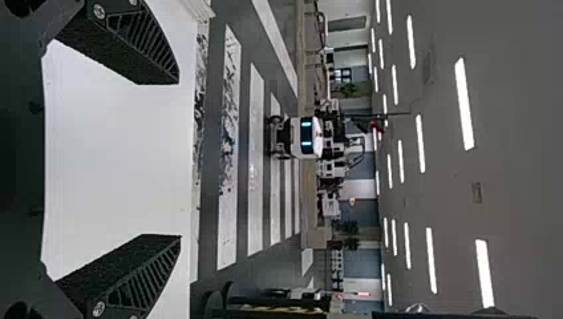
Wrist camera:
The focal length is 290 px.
In this image, the depth of the surface at 258,118 is roughly 3.65 m.
Taking depth into account, the surface at 542,75 and the surface at 290,190 are 3.89 m apart.
The camera is separated from the surface at 464,213 by 4.10 m.
Comparing the surface at 368,109 and the surface at 542,75, the more distant object is the surface at 368,109.
The surface at 290,190 has a depth from the camera of 5.42 m.
Looking at the surface at 368,83 and the surface at 195,124, what sits nearer the lens is the surface at 195,124.
